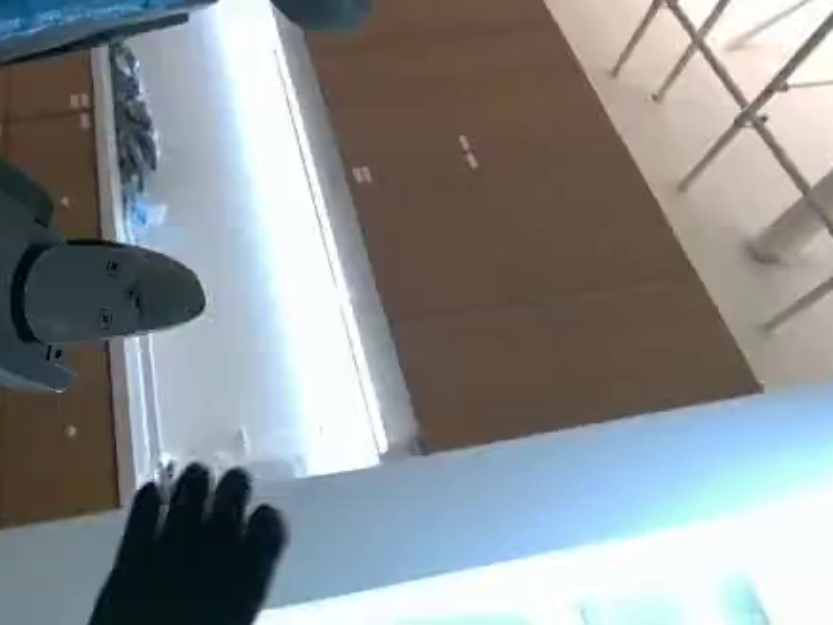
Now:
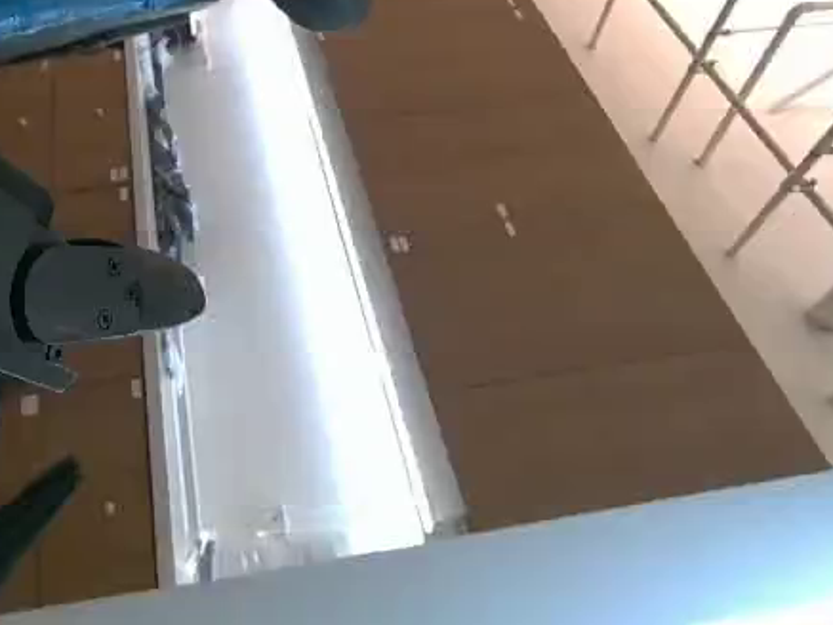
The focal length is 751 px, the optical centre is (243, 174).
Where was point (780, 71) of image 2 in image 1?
[741, 8]
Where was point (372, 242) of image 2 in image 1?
[336, 175]
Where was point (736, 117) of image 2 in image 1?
[696, 52]
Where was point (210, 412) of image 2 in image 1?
[172, 340]
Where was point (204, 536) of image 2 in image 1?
[165, 457]
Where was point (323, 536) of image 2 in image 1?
[281, 457]
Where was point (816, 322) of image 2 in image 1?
[757, 254]
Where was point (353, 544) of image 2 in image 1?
[310, 464]
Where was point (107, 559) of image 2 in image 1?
[70, 481]
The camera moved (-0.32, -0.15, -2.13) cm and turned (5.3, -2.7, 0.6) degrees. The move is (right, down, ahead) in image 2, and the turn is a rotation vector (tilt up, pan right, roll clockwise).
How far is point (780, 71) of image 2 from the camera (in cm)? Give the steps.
Match in image 1: (741, 8)
Lens distortion: small
Corrected for the turn = (741, 8) rotated by (-5.3, 2.7, -0.6) degrees = (783, 70)
Parallax in x = 783 - 780 = 3 px, too small to triangulate
Depth by eye ~ 261.3 cm
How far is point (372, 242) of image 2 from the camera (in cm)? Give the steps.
Match in image 1: (336, 175)
Lens distortion: small
Corrected for the turn = (336, 175) rotated by (-5.3, 2.7, -0.6) degrees = (373, 244)
Parallax in y = 244 - 242 = 2 px, too small to triangulate
Depth by eye ~ 210.2 cm
